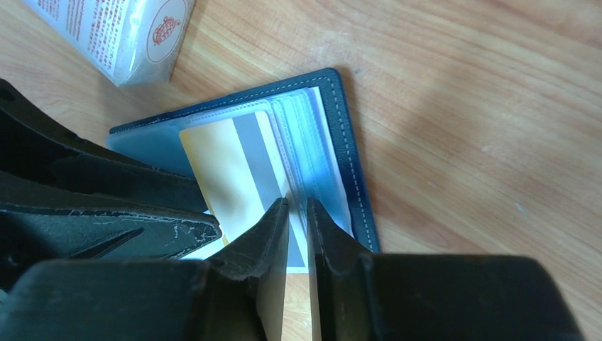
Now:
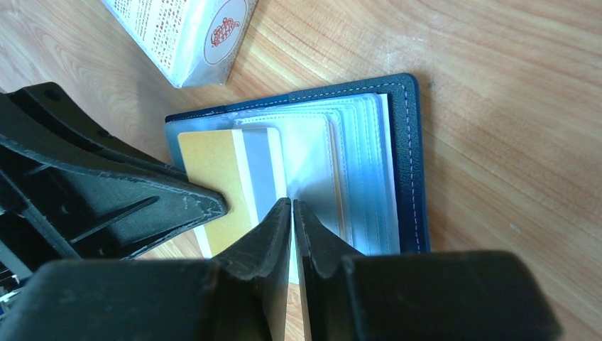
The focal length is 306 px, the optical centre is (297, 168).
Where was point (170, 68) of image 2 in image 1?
[112, 67]
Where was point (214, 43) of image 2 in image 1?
[156, 42]
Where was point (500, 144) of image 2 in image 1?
[414, 117]
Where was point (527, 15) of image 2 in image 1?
[422, 13]
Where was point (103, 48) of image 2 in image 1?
[20, 50]
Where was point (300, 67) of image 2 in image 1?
[242, 61]
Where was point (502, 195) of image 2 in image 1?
[420, 159]
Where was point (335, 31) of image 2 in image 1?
[272, 28]
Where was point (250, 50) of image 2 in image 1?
[192, 47]
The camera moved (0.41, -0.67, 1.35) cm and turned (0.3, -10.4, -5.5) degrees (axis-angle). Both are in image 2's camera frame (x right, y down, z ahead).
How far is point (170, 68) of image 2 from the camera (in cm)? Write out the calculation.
In image 1: (112, 67)
Lens distortion: small
Corrected for the turn = (112, 67) rotated by (-0.3, 10.4, 5.5) degrees = (190, 64)
Parallax in x = 190 − 170 = 20 px
Pixels from centre = 190 − 297 = -107 px
Depth = (focal length × move right − pixels from centre × move ahead) / parallax = (306 × 0.41 − (-107) × 1.35) / 20 = (125.46 − (-144.45)) / 20 = 269.91 / 20 = 13.5 cm
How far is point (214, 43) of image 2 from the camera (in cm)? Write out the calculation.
In image 1: (156, 42)
Lens distortion: small
Corrected for the turn = (156, 42) rotated by (-0.3, 10.4, 5.5) degrees = (230, 42)
Parallax in x = 230 − 214 = 16 px
Pixels from centre = 230 − 297 = -67 px
Depth = (focal length × move right − pixels from centre × move ahead) / parallax = (306 × 0.41 − (-67) × 1.35) / 16 = (125.46 − (-90.45)) / 16 = 215.91 / 16 = 13.5 cm
